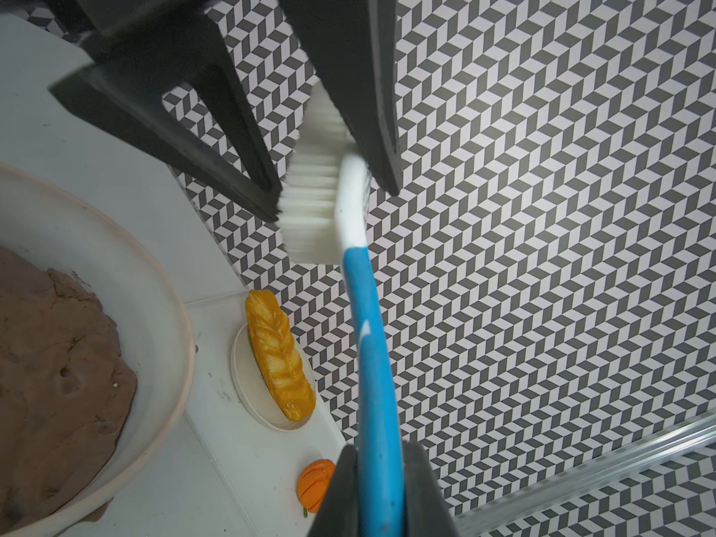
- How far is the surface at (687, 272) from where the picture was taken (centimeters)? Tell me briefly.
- The estimated depth of the surface at (687, 272) from the camera is 50.0 cm.
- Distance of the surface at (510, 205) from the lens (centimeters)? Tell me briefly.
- Seen from the camera, the surface at (510, 205) lies at a depth of 51.2 cm.
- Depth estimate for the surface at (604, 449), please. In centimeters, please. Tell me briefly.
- The distance from the camera to the surface at (604, 449) is 58.0 cm.
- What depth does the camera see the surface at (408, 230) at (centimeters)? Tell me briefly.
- Measured from the camera, the surface at (408, 230) is 55.0 cm away.
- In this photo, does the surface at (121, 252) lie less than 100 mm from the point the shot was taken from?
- no
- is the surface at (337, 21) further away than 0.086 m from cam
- no
